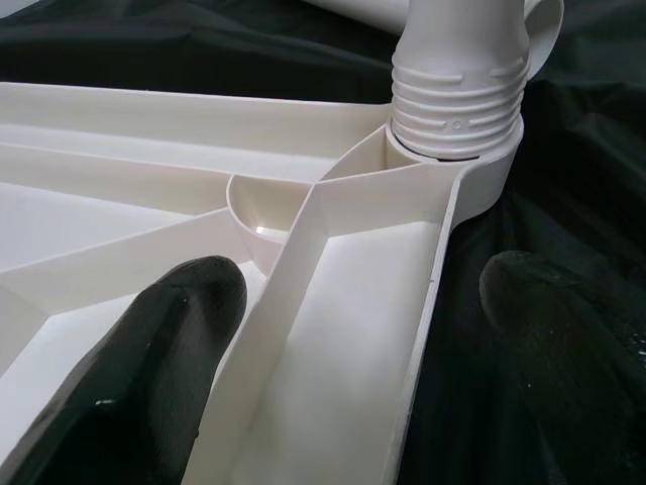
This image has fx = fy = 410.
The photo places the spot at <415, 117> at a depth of 17.3 centimeters.
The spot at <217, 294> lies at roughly 8.6 centimeters from the camera.
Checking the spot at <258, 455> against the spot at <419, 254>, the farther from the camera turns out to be the spot at <419, 254>.
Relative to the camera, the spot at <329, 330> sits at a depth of 15.8 centimeters.
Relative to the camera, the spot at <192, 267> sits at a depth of 8.9 centimeters.
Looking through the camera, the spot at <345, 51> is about 26.4 centimeters away.
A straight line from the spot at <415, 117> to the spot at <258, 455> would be 14.0 centimeters long.
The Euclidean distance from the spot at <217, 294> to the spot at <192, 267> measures 0.9 centimeters.
